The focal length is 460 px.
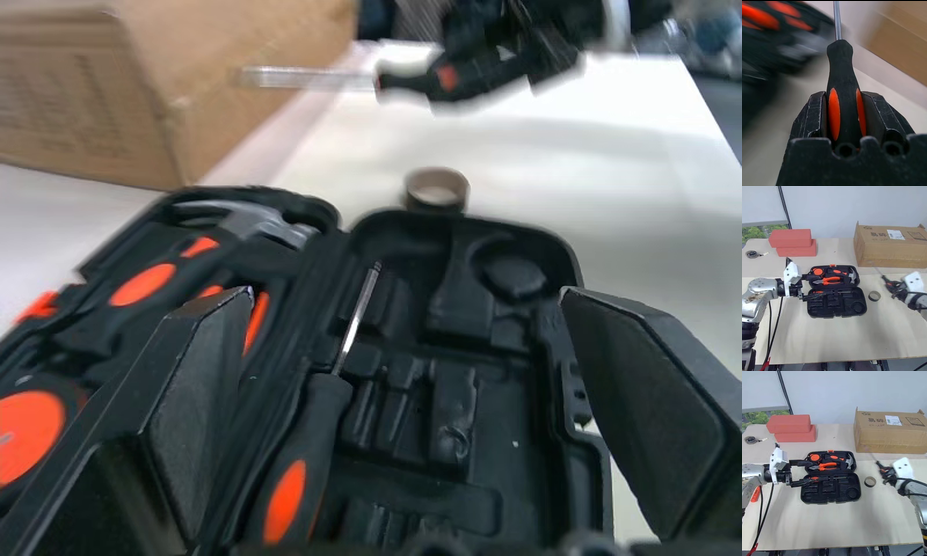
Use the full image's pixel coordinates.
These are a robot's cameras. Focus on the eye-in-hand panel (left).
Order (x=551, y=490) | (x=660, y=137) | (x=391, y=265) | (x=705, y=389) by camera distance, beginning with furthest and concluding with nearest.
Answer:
(x=660, y=137)
(x=391, y=265)
(x=551, y=490)
(x=705, y=389)

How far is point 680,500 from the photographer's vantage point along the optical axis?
66mm

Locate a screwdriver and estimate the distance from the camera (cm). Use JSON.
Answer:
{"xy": [311, 432], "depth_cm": 20.0}

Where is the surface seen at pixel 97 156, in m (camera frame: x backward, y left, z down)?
(-0.396, 0.236, -0.111)

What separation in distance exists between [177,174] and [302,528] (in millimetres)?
307

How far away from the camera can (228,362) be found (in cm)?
8.8

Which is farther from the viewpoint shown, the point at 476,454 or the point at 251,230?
the point at 251,230

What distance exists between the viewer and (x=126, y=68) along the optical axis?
32.8cm

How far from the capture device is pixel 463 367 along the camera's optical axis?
22.8 centimetres

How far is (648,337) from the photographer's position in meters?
0.07

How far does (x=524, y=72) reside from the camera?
29.4 cm

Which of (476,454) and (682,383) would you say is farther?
(476,454)

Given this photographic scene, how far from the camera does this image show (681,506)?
6.6 cm

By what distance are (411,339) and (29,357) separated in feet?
0.64

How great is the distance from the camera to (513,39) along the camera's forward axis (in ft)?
0.94

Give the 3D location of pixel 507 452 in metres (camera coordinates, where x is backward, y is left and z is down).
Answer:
(-0.202, -0.061, 0.076)

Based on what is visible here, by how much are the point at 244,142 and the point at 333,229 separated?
0.626 feet

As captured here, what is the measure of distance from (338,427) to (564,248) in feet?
0.58
